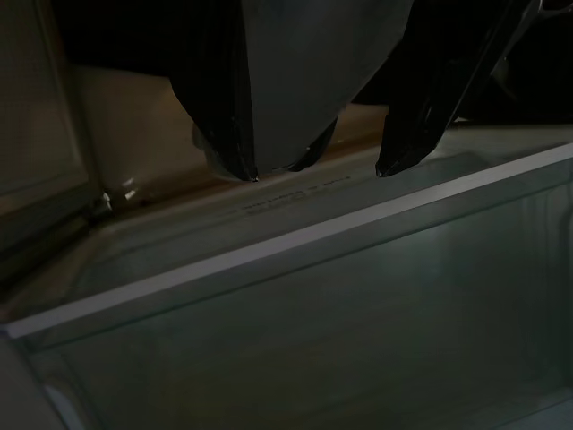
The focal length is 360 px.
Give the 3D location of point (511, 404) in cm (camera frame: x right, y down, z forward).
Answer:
(22.6, 18.3, 35.4)

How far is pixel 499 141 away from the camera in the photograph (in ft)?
1.197

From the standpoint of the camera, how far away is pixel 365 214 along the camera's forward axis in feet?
0.831

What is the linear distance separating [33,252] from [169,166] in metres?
0.227

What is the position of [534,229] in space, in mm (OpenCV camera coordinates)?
(215, 8, 306)

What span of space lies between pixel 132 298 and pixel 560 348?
0.393 meters

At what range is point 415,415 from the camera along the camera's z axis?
346 mm

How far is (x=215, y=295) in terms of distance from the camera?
0.260 m

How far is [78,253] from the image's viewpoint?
0.363 m

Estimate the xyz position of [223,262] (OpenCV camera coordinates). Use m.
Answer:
(-0.042, 0.028, 0.245)

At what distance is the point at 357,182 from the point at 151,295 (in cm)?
24.5

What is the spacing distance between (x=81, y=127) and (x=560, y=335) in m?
0.571

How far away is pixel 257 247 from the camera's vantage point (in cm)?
24.6

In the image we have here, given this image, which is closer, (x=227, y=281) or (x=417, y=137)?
(x=417, y=137)

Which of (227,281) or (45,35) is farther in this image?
(45,35)

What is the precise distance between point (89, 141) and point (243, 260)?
34.9 cm

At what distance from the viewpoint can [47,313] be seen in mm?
233

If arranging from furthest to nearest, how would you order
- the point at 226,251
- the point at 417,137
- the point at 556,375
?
the point at 556,375 > the point at 226,251 > the point at 417,137

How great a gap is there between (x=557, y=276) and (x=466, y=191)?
5.74 inches

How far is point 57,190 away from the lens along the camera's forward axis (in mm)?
362

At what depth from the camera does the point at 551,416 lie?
0.354 m

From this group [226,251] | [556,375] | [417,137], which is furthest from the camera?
[556,375]

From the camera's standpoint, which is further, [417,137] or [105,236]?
[105,236]
